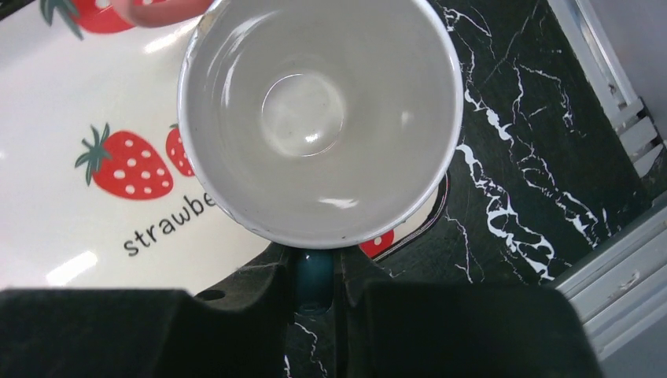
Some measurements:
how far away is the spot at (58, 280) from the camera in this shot 24.3 cm
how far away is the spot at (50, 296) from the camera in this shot 3.3 cm
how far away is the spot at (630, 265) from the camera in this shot 30.0 cm
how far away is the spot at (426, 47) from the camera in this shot 10.2 cm
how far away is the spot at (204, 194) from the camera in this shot 24.6 cm
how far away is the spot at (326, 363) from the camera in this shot 27.9 cm
